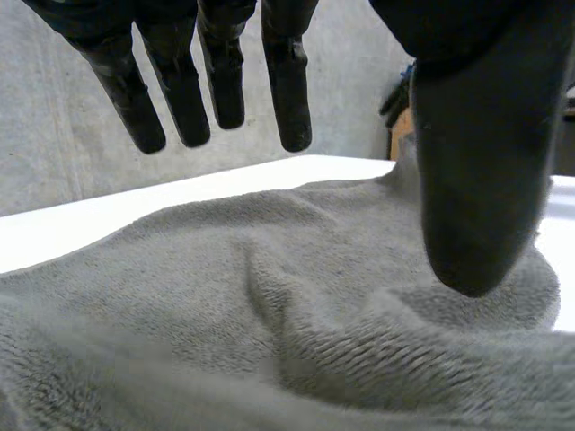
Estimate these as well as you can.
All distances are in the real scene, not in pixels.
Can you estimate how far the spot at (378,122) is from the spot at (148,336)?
~132.2 cm
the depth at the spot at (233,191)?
~62.8 cm
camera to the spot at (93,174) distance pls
~60.4 cm
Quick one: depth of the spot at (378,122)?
~138.3 cm
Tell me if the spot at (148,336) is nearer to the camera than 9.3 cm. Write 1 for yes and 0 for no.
0
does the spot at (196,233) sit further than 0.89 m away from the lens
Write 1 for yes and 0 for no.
0
